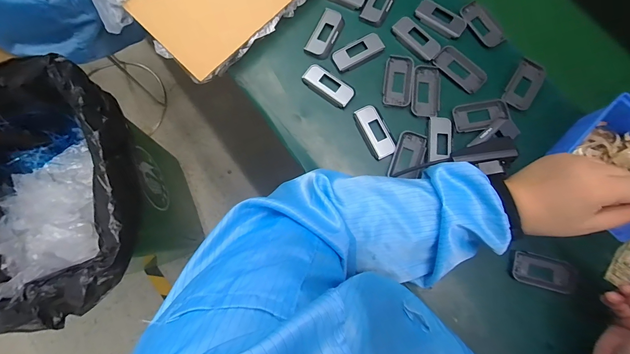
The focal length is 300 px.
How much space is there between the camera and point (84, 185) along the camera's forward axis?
0.60m

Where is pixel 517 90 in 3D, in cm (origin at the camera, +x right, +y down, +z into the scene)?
(28.2, -12.1, 42.4)

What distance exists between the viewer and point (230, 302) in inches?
7.27

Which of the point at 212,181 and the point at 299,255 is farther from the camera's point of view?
the point at 212,181

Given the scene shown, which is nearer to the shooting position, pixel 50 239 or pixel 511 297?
pixel 511 297

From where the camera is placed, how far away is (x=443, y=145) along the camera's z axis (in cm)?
41.2

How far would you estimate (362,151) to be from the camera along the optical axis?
421 millimetres

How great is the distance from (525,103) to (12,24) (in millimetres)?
1002

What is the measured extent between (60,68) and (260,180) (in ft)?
2.23

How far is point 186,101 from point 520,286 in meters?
1.22

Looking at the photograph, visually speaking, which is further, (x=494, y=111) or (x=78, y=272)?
(x=78, y=272)

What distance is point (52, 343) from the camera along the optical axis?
3.236ft

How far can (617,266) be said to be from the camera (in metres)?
0.38

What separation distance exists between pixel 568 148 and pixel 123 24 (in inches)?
23.98

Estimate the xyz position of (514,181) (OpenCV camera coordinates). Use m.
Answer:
(0.215, 0.005, 0.328)

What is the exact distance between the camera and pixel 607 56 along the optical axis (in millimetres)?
456

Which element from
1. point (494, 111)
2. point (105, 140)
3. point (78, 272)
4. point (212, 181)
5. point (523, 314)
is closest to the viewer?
point (523, 314)

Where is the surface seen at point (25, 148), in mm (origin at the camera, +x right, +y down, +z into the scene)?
(-667, -65, 701)

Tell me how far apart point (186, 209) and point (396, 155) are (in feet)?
2.80

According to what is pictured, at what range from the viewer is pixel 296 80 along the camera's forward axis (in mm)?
441

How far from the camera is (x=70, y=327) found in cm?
101.1

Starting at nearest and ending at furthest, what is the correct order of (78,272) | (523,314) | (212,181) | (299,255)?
(299,255)
(523,314)
(78,272)
(212,181)

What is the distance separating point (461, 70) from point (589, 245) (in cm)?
27.7
